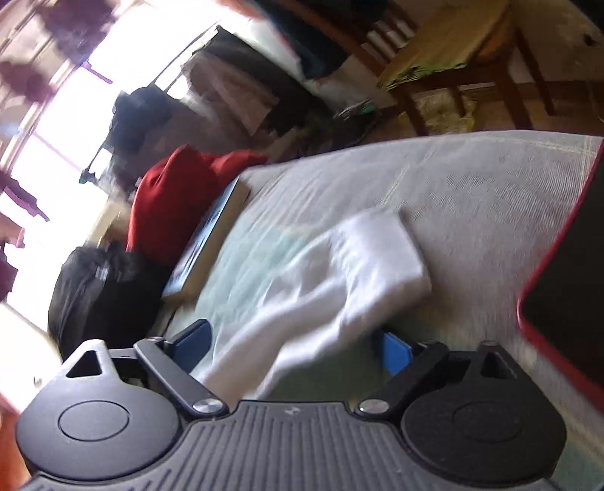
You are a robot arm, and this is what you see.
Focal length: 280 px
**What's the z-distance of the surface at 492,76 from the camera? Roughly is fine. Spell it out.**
Three hundred sixty-seven millimetres.

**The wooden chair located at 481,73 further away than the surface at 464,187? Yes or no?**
Yes.

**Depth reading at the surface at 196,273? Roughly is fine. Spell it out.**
Four hundred forty-five millimetres.

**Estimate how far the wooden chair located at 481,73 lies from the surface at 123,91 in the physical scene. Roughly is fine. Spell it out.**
One thousand seven hundred seventy-one millimetres.

